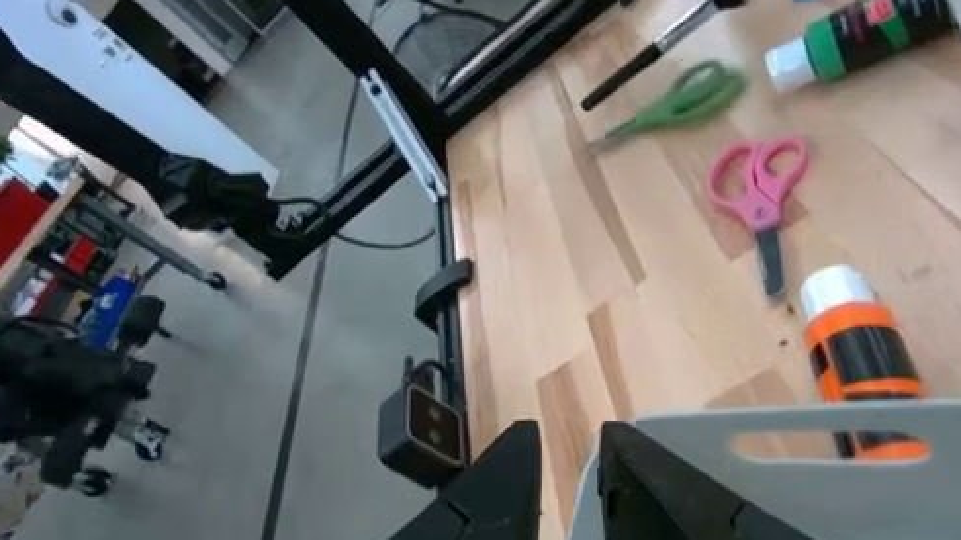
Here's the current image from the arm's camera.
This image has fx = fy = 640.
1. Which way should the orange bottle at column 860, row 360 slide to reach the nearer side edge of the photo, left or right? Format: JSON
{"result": "right"}
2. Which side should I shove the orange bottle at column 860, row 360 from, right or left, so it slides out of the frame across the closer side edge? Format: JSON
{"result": "left"}
